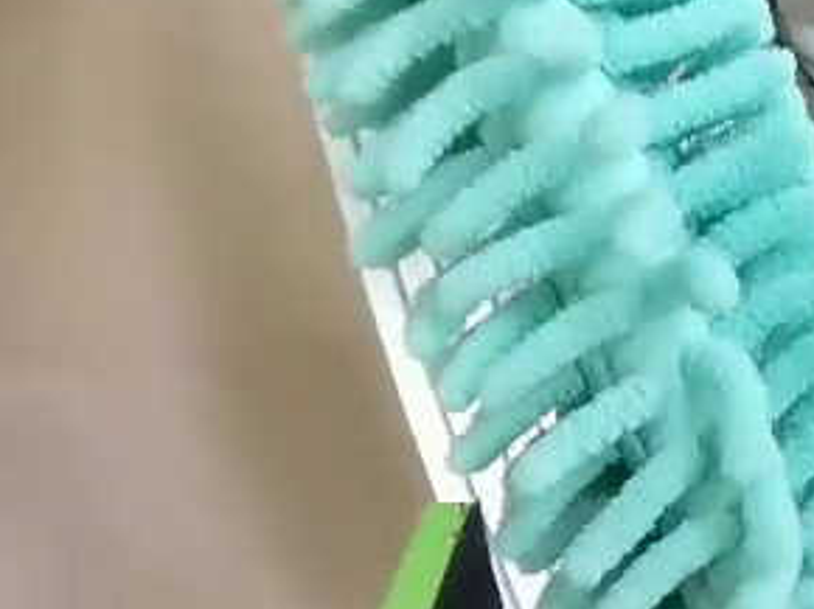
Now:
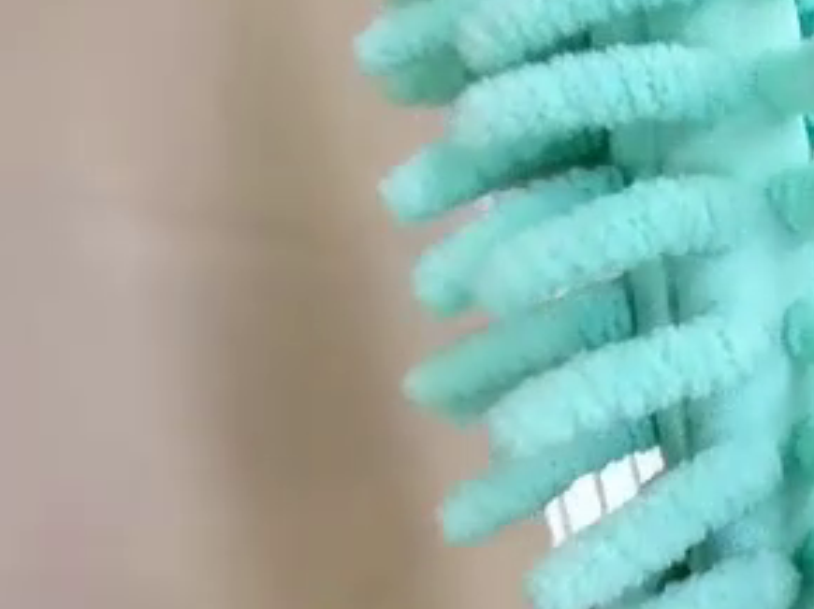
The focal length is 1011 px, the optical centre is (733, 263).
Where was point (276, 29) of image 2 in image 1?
[128, 110]
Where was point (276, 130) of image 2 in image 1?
[140, 221]
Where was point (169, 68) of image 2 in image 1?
[19, 171]
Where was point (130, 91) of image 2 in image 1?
out of view
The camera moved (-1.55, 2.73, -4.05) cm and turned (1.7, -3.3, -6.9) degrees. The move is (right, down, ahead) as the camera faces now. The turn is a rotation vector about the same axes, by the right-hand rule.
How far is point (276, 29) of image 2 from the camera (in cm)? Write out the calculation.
Same point in image 1: (128, 110)
Lens distortion: too large to triangulate
Estimated depth ≈ 46.3 cm
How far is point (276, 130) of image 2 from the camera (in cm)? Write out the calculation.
Same point in image 1: (140, 221)
Lens distortion: too large to triangulate
Estimated depth ≈ 45.0 cm
